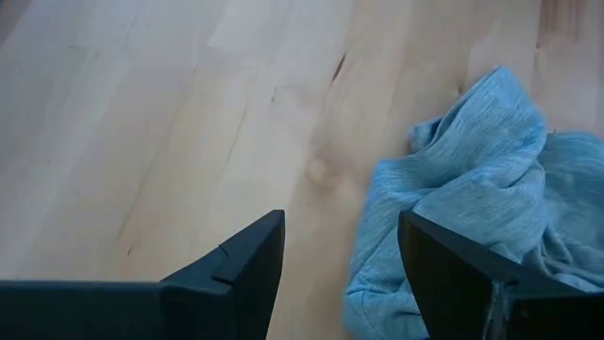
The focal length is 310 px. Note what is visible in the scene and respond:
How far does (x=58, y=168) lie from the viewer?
207 mm

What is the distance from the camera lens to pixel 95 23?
22.8 cm

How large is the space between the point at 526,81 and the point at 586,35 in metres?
0.066

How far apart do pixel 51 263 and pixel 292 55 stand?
0.211 m

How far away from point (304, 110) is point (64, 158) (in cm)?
16.9

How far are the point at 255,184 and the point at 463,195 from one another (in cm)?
12.7

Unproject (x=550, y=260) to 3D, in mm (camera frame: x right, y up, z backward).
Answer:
(141, -50, -173)

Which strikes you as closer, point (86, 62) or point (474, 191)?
point (474, 191)

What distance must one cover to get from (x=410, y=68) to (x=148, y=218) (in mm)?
210

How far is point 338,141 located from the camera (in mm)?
208

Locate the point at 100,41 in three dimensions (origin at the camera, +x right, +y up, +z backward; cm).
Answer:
(-15.2, 9.8, -22.4)

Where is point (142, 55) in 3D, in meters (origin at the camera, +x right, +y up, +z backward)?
(-0.119, 0.087, -0.224)

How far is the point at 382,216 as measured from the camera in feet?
0.594

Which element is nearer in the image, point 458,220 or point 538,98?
point 458,220

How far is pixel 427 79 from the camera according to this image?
8.69 inches

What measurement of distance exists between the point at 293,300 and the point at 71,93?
8.38 inches

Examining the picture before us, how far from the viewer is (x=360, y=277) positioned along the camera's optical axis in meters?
0.172

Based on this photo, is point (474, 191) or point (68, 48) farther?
point (68, 48)

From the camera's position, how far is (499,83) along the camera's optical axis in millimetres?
194

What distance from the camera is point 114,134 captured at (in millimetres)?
213

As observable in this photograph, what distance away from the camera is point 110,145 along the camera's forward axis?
211 millimetres
